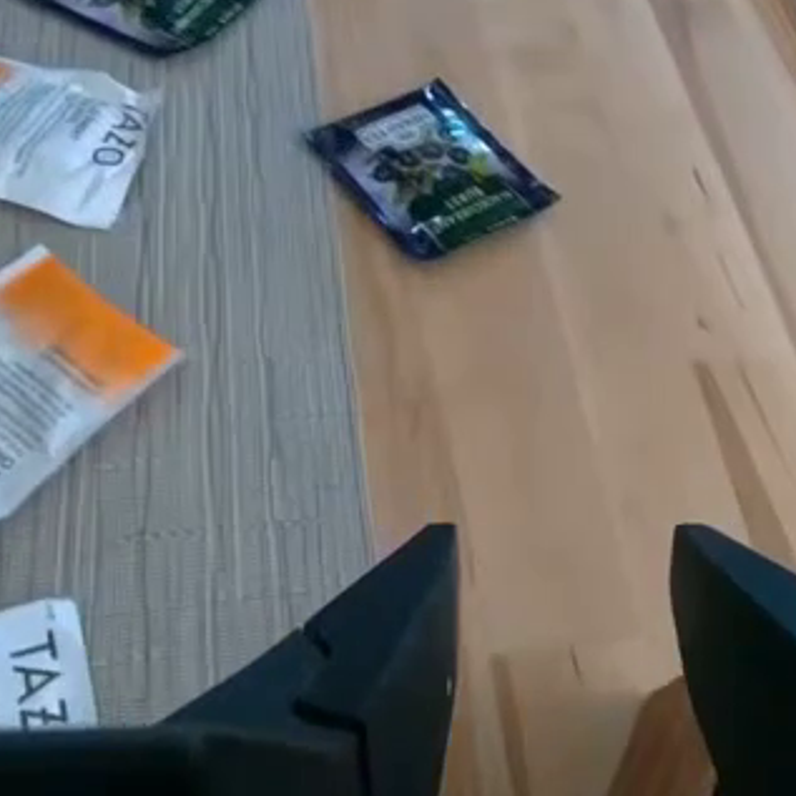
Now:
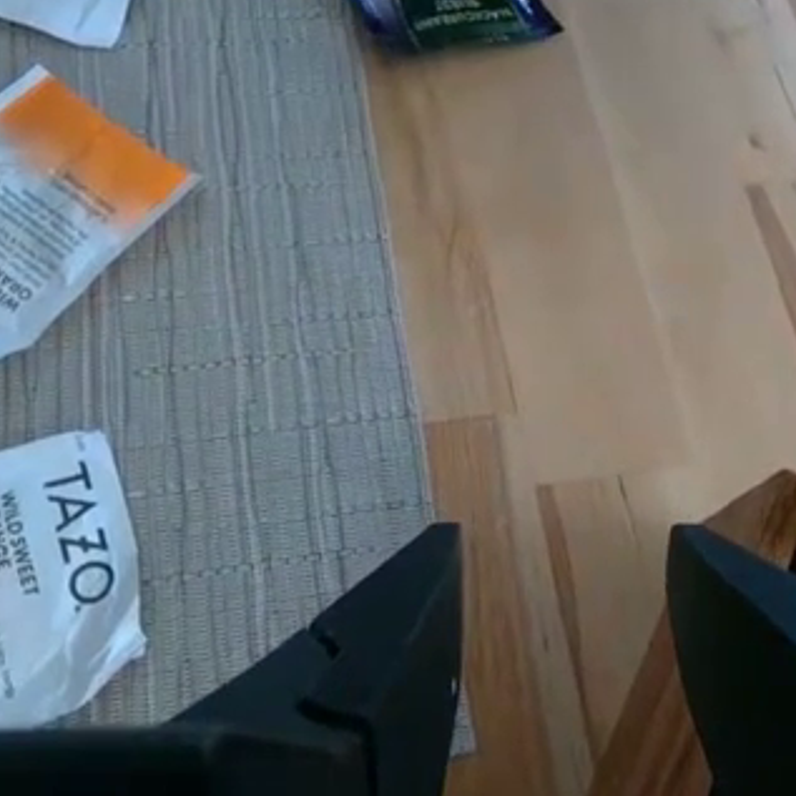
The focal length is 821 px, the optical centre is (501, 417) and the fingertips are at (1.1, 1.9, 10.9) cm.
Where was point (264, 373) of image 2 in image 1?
[233, 542]
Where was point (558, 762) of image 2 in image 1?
out of view
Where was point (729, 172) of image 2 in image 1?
[678, 350]
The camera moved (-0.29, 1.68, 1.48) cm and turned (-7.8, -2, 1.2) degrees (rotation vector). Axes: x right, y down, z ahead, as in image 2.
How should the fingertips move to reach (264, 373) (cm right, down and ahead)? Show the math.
In image 1: (233, 542)
Lens distortion: small
Corrected for the turn = (233, 542) rotated by (7.8, 2, -1.2) degrees = (269, 434)
Shift in y = 434 − 373 = 61 px
Pixels from centre = 434 − 417 = 17 px
Depth = (focal length × move down − pixels from centre × move ahead) ÷ shift = (821 × 1.68 − 17 × 1.48) ÷ 61 = (1379.28 − 25.16) ÷ 61 = 1354.12 ÷ 61 = 22.2 cm
Right of the camera = (x − centre x) × depth ÷ focal length = (264 − 501) × 22.2 ÷ 821 = -6.4 cm
Down from the camera = (y − centre y) × depth ÷ focal length = (373 − 417) × 22.2 ÷ 821 = -1.2 cm
From the fingertips = (right, down, depth) − fingertips = (-6.4, -1.2, 22.2) − (1.1, 1.9, 10.9) = (-7.5, -3.1, 11.3) cm
Between the fingers? no
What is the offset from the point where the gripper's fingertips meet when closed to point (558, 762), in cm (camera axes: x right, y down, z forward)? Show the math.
In image 1: out of view, so can't triangulate
Depth ≈ 19.5 cm
Right of the camera = (x − centre x) × depth ÷ focal length = (558 − 501) × 19.5 ÷ 821 = 1.4 cm
Down from the camera = (y − centre y) × depth ÷ focal length = (762 − 417) × 19.5 ÷ 821 = 8.2 cm
From the fingertips = (right, down, depth) − fingertips = (1.4, 8.2, 19.5) − (1.1, 1.9, 10.9) = (0.3, 6.3, 8.6) cm
Between the fingers? no
